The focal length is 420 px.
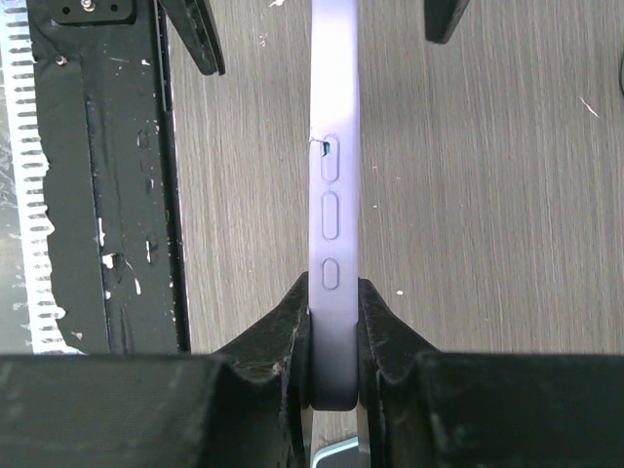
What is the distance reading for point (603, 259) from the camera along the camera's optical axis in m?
0.366

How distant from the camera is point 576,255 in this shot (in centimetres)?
36.7

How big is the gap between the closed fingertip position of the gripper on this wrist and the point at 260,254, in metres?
0.237

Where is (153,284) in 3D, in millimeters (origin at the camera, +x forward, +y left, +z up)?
(385, 140, -45)

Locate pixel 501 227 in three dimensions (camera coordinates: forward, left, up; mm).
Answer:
(369, -172, 6)

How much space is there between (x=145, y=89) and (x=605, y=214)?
0.428 metres

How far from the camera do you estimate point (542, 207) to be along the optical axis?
367 millimetres

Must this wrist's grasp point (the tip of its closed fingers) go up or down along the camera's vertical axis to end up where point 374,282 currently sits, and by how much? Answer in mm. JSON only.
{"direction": "down", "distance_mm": 26}

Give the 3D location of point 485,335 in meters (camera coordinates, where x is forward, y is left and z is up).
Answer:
(0.374, -0.159, -0.093)

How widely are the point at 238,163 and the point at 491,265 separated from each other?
24.5 cm

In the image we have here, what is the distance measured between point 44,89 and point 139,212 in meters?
0.132

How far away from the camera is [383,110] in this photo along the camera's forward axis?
1.215ft

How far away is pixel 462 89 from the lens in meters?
0.366

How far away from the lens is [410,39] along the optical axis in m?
0.367

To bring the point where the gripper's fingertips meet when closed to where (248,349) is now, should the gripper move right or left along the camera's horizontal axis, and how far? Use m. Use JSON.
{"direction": "left", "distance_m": 0.021}

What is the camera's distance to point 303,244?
0.378 meters

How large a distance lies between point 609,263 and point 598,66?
0.590ft

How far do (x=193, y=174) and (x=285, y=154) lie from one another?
8.2 cm

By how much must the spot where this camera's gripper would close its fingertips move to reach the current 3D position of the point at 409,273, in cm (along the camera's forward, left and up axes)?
(22.6, -8.0, -1.8)

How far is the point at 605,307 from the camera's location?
0.367 m

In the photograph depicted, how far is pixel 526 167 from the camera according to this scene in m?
0.366

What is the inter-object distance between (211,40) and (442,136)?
0.278 metres
